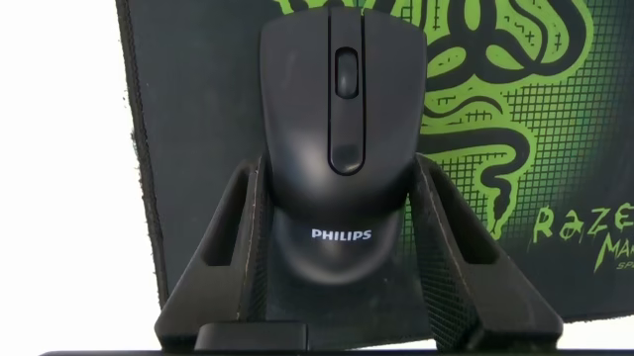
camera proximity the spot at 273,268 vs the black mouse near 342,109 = the black mouse near 342,109
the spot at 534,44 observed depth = 14 centimeters
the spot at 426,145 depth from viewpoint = 14 centimeters
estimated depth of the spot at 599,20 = 14 centimeters
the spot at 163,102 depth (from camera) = 13 centimeters
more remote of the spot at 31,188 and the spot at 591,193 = the spot at 591,193
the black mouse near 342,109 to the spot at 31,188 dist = 13 centimeters
